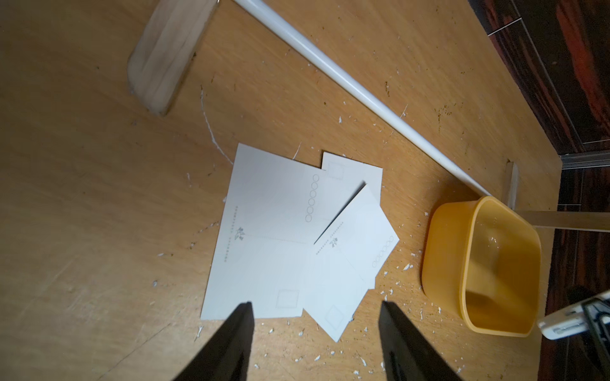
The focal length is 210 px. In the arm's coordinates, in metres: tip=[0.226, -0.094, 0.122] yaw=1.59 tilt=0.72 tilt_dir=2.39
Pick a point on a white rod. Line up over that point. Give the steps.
White rod: at (259, 13)
Spot straight below the gripper: (246, 256)
Gap right in the picture ≈ 0.008 m
Gap up in the picture ≈ 0.203 m
Picture right, in the arm's axes = (cos(yaw), sin(yaw)) = (cos(1.59), sin(1.59)) = (-0.019, 1.000)
Picture up, in the arm's axes = (-sin(yaw), cos(yaw)) = (-1.000, -0.019)
Move = gap right × picture right + gap up × picture up = 0.008 × (-0.019, 1.000) + 0.203 × (-1.000, -0.019) = (-0.203, 0.004) m
Goal = tip + move = (0.226, -0.094) + (-0.203, 0.004) = (0.023, -0.090) m
Length of the move = √((-0.203)² + 0.004²) = 0.203 m
Lined up before moving (within 0.02 m)? 0.203 ≥ 0.02, so no
